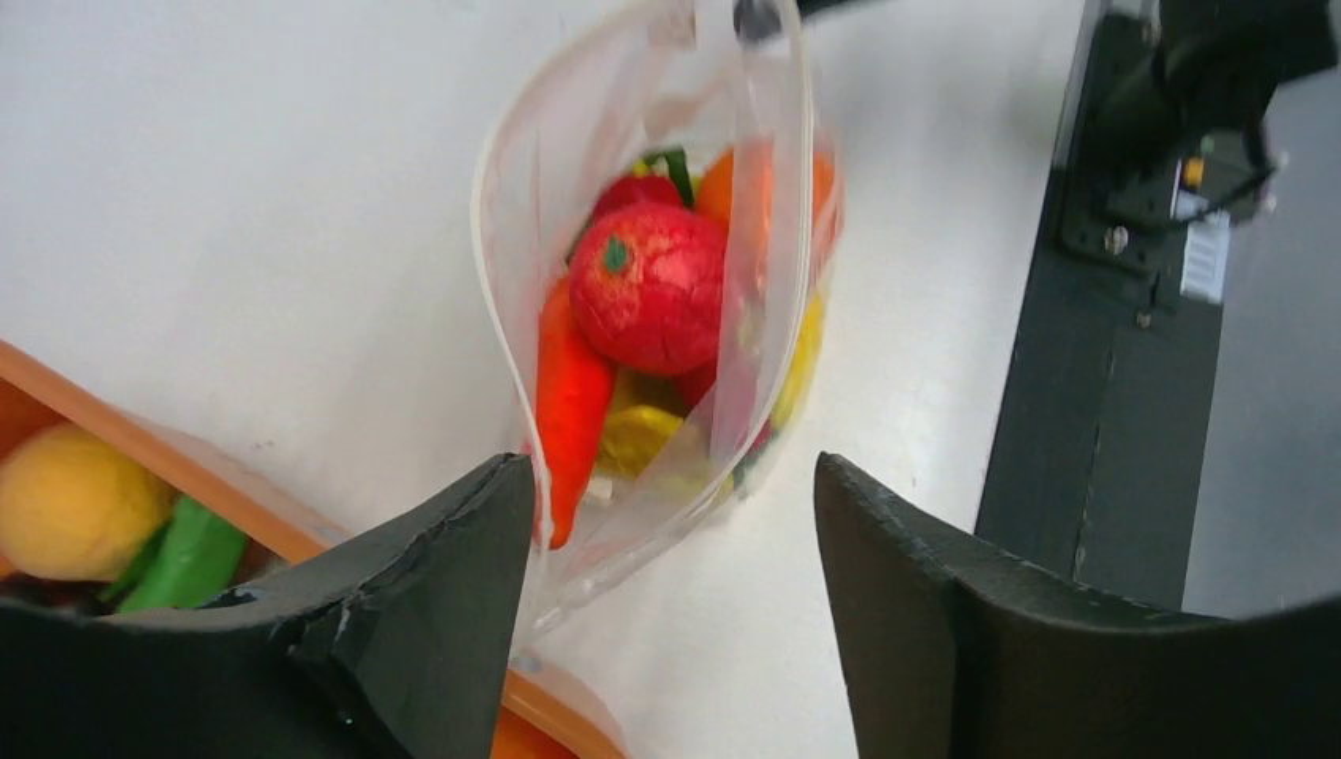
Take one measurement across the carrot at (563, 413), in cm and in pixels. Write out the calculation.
Actual size ≈ 2.7 cm
Edge pixels: (537, 412), (606, 415)
Apparent size = √((606 − 537)² + (415 − 412)²) = 69 px
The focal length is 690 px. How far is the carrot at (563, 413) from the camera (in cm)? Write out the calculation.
Depth = focal length × actual size ÷ apparent size = 690 × 2.7 ÷ 69 = 27.0 cm
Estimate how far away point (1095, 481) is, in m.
0.415
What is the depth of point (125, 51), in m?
0.439
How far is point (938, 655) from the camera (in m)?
0.077
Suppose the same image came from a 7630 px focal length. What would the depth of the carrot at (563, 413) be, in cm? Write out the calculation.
Depth = focal length × actual size ÷ apparent size = 7630 × 2.7 ÷ 69 = 298.6 cm
